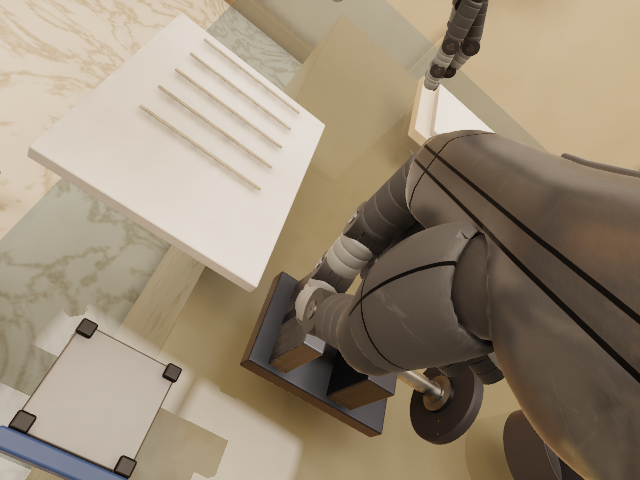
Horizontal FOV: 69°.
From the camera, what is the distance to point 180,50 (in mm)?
525

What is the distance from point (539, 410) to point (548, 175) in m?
0.036

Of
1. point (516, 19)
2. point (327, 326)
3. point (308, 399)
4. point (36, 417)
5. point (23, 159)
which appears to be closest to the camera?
point (327, 326)

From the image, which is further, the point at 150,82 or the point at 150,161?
the point at 150,82

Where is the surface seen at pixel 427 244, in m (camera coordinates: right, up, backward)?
(0.019, -0.001, -0.082)

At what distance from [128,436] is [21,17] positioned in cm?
153.7

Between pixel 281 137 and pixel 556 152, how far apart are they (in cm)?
207.1

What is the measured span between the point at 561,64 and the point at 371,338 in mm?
2234

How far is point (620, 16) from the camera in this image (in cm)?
177.6

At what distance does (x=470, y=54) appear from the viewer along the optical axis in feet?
1.181

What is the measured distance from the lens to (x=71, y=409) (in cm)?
31.1

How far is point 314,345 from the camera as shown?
1.194ft

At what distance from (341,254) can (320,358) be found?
301mm

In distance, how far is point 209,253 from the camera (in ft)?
1.384

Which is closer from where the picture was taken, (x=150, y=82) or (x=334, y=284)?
(x=334, y=284)

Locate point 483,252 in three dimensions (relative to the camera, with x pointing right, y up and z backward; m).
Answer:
(0.026, -0.002, -0.076)

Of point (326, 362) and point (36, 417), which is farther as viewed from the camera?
point (326, 362)

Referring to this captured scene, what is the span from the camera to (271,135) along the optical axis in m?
0.548

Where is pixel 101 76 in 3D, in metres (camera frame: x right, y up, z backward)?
(-0.685, 0.513, -1.466)

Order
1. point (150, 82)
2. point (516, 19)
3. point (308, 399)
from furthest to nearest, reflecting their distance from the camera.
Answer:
point (516, 19) → point (150, 82) → point (308, 399)

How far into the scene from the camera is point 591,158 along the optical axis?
87.16 inches

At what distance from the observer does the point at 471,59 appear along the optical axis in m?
2.021

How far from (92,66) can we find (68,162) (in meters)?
1.285
